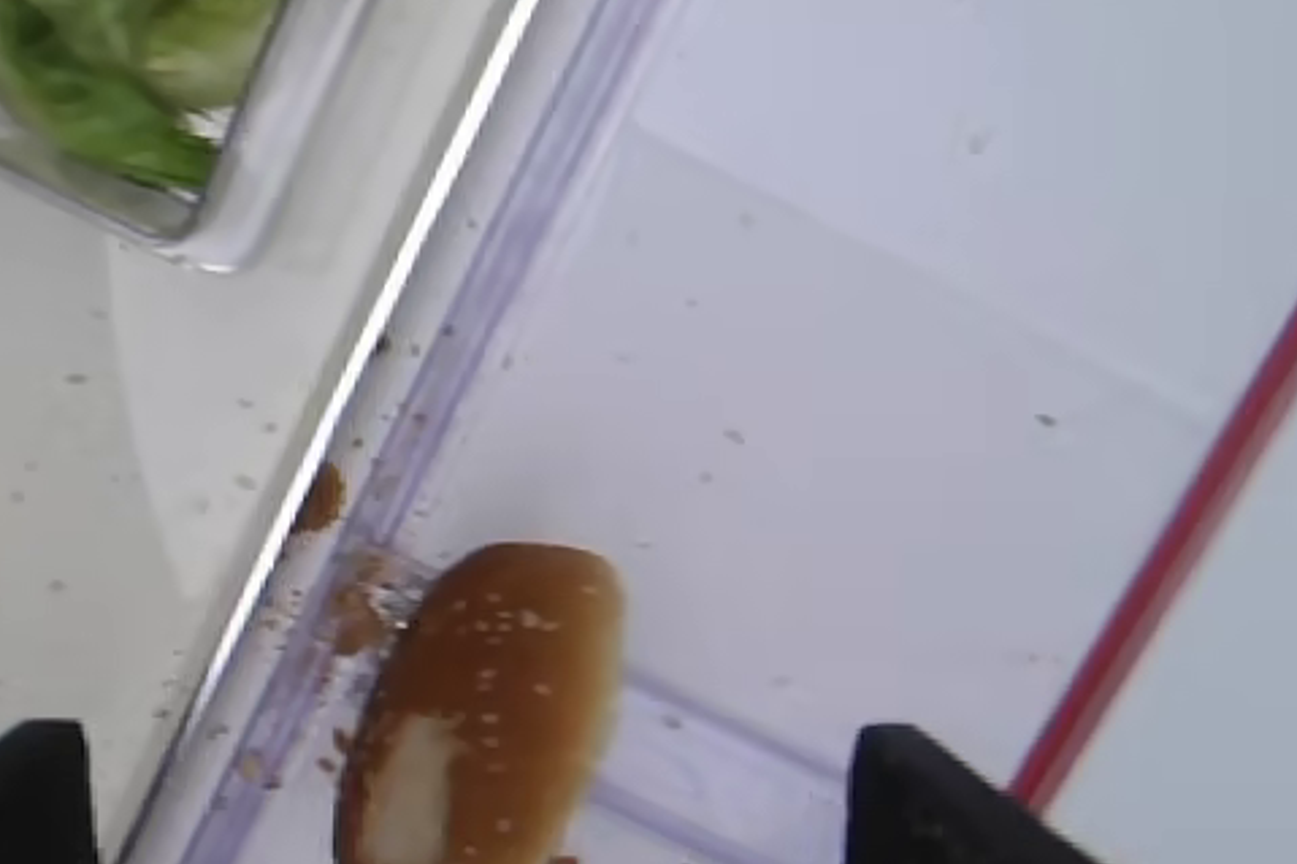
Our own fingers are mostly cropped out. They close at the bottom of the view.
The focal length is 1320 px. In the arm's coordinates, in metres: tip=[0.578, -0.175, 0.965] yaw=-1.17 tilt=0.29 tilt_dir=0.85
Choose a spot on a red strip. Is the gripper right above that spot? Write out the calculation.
Red strip: pixel (1214, 494)
Where the gripper would land: (558, 543)
Gap right in the picture ≈ 0.144 m
Gap up in the picture ≈ 0.004 m
Picture right, in the arm's axes = (cos(yaw), sin(yaw)) = (cos(-1.17), sin(-1.17)) = (0.390, -0.921)
Picture up, in the arm's axes = (-sin(yaw), cos(yaw)) = (0.921, 0.390)
Move = gap right × picture right + gap up × picture up = 0.144 × (0.390, -0.921) + 0.004 × (0.921, 0.390) = (0.060, -0.131) m
New position = tip + move = (0.578, -0.175) + (0.060, -0.131) = (0.638, -0.306) m
Length of the move = √(0.060² + (-0.131)²) = 0.144 m
Lined up (within 0.02 m)? 0.144 ≥ 0.02, so no
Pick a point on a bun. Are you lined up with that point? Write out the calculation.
Bun: pixel (486, 719)
Where the gripper would land: (558, 543)
Gap right in the picture ≈ -0.012 m
Gap up in the picture ≈ -0.028 m
Picture right, in the arm's axes = (cos(yaw), sin(yaw)) = (cos(-1.17), sin(-1.17)) = (0.390, -0.921)
Picture up, in the arm's axes = (-sin(yaw), cos(yaw)) = (0.921, 0.390)
Move = gap right × picture right + gap up × picture up = -0.012 × (0.390, -0.921) + (-0.028) × (0.921, 0.390) = (-0.030, 0.000) m
New position = tip + move = (0.578, -0.175) + (-0.030, 0.000) = (0.548, -0.175) m
Length of the move = √((-0.030)² + 0.000²) = 0.030 m
Lined up (within 0.02 m)? 0.030 ≥ 0.02, so no
